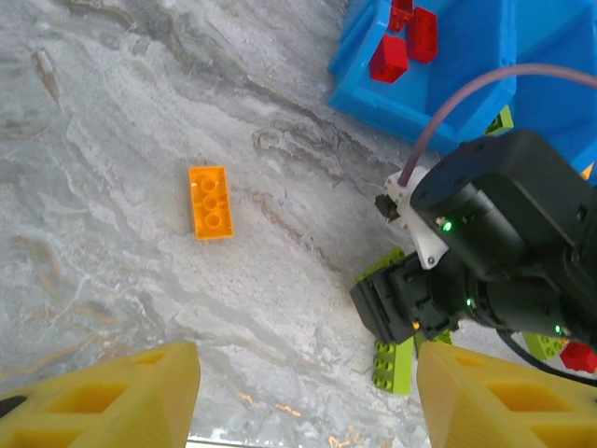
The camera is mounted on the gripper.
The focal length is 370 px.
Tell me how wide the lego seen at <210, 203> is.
Around 3.2 centimetres.

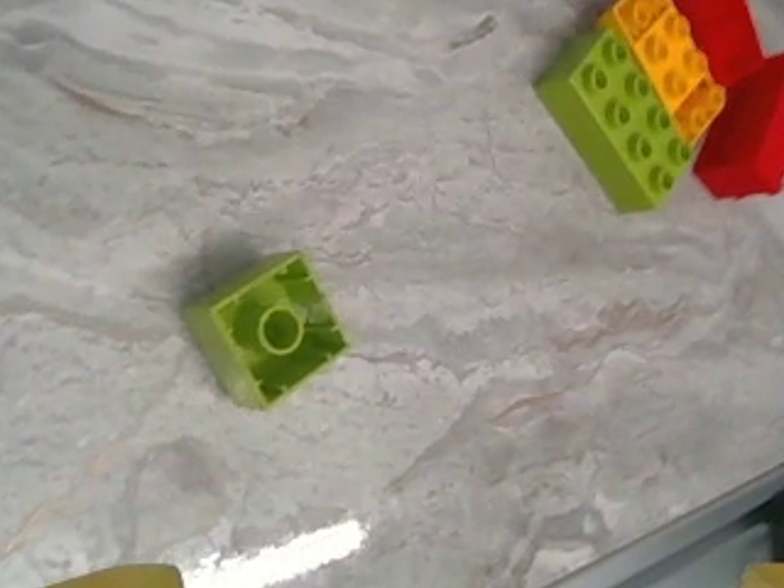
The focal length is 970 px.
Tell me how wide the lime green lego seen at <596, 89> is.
Around 3.6 centimetres.

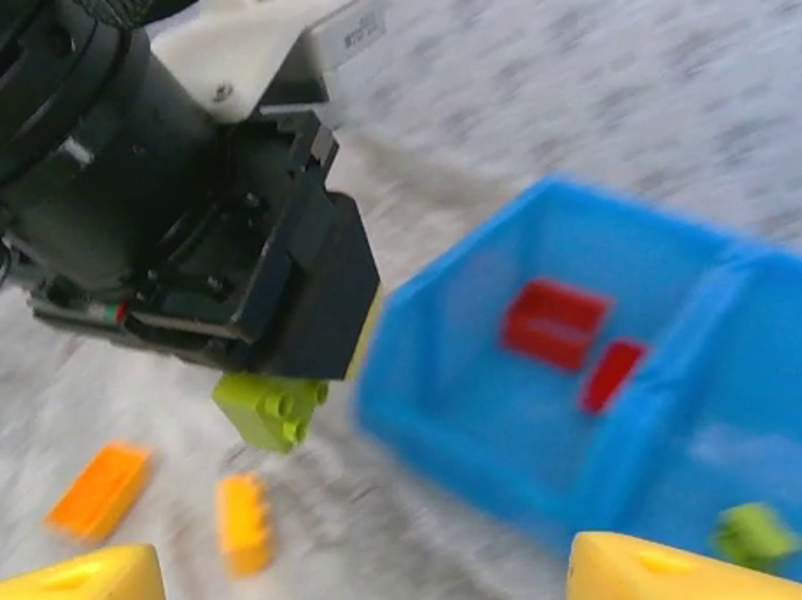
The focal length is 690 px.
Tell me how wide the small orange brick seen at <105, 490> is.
Around 3.7 centimetres.

